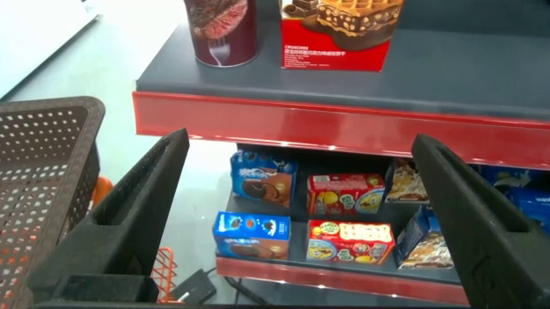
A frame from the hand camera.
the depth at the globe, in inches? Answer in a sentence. I can't see the globe here.
Between the spot at pixel (423, 297) and the spot at pixel (143, 220), how far is it, in inches? Tell me briefly. Around 25.3 inches.
what is distance of the spot at pixel (538, 186) to the camera
[inches] Tell me briefly. Maybe 21.5 inches.
how far away is the brown cart basket at (40, 145) from the spot at pixel (261, 183)
[inches] Tell me briefly. approx 14.8 inches
